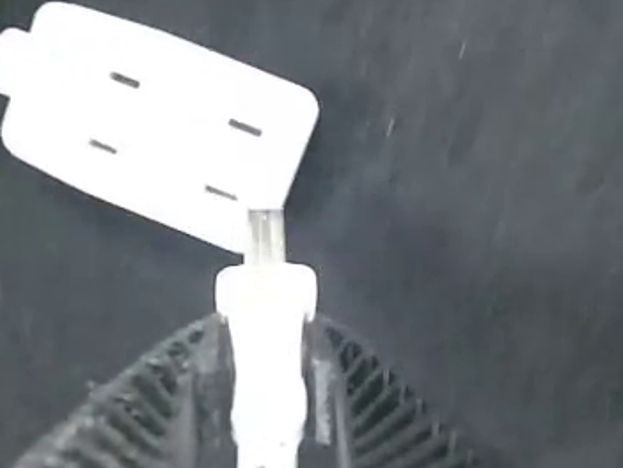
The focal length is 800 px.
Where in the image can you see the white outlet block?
(155, 126)

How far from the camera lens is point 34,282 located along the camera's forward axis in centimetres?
16.2

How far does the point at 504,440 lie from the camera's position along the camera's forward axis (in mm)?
169

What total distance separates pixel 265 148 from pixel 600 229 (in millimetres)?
68

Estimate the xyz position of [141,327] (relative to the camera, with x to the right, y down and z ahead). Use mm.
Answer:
(-35, 19, 164)

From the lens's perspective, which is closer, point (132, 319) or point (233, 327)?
point (233, 327)

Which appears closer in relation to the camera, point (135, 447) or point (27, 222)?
point (135, 447)

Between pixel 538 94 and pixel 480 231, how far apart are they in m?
0.03

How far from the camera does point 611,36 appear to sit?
15.1 cm

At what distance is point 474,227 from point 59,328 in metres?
0.09

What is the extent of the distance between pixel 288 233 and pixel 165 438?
0.07 metres

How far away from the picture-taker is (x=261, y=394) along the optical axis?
0.12 metres

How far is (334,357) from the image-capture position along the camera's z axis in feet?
0.39

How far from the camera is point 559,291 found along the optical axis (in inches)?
6.38

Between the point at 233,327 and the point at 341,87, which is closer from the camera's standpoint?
the point at 233,327

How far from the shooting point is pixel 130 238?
160 millimetres

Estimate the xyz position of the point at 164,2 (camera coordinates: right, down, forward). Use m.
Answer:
(-0.027, -0.043, 0.149)

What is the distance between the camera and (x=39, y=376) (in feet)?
0.55
